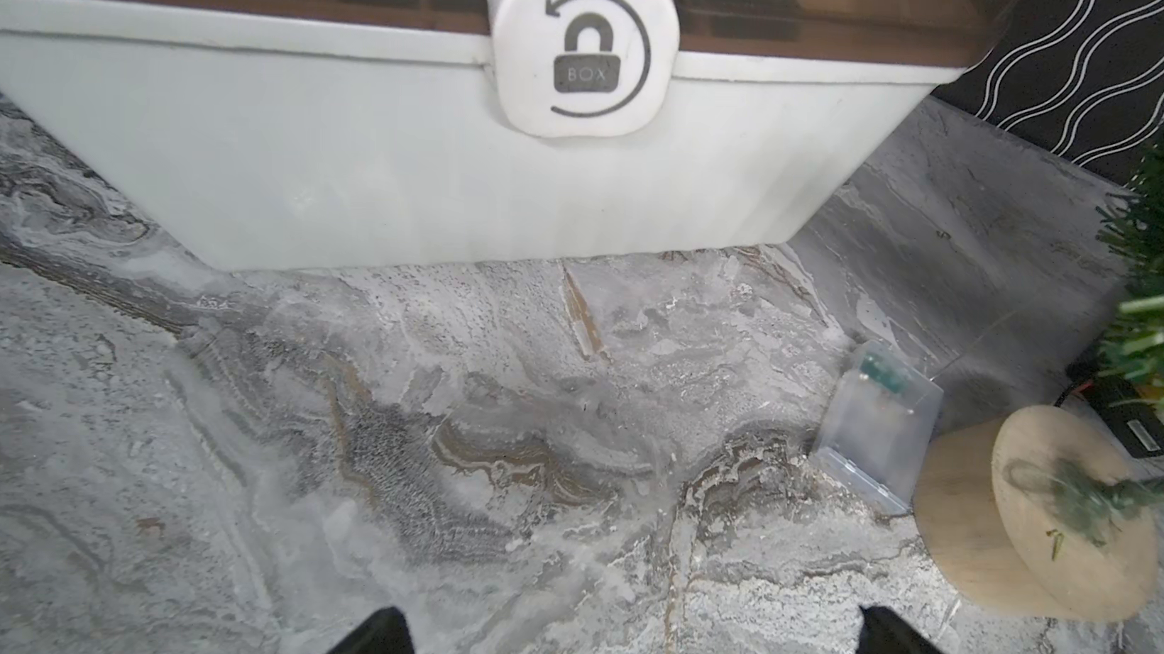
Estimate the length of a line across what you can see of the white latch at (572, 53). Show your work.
True size ≈ 4.9 cm
Edges: (493, 53), (676, 53)
Apparent size = 676 − 493 = 183 px
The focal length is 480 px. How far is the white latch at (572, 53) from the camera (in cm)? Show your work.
Distance = focal length × true size / apparent size = 480 × 4.9 / 183 = 12.9 cm
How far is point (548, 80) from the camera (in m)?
0.133
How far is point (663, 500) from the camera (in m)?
0.233
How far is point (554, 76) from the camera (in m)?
0.133
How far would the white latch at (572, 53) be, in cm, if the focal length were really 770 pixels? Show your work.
Distance = focal length × true size / apparent size = 770 × 4.9 / 183 = 20.6 cm
